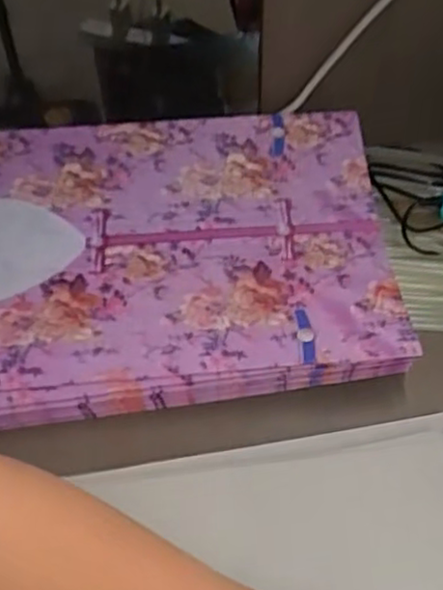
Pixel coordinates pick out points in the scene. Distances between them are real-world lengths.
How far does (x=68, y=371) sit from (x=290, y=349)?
0.161 meters

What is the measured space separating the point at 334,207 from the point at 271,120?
0.120 metres

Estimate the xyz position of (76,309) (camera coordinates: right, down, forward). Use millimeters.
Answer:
(-111, 13, 555)

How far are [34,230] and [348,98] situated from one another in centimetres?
31.3

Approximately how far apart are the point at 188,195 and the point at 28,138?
17.5 centimetres

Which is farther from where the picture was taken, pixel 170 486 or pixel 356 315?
pixel 356 315

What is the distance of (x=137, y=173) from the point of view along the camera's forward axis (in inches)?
25.44

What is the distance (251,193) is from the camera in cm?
62.2

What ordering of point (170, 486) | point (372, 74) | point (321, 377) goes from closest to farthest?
point (170, 486), point (321, 377), point (372, 74)

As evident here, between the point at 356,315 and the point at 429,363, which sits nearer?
the point at 356,315

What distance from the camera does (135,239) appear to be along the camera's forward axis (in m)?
0.601

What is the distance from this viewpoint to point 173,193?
24.65 inches

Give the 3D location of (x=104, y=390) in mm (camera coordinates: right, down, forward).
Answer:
(-82, 69, 502)

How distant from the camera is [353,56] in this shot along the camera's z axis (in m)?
0.638

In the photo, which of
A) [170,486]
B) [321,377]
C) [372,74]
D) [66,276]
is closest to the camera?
[170,486]

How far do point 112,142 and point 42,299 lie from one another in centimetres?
18.4

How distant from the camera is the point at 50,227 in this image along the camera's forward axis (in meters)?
0.615

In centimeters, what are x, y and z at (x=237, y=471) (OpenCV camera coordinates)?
(1.1, 12.2, 47.3)

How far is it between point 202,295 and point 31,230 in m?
0.166

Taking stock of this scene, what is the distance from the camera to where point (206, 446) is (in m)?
0.502

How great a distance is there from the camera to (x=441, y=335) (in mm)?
583

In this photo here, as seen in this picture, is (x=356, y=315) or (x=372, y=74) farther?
(x=372, y=74)

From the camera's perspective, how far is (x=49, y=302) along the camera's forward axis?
560 millimetres
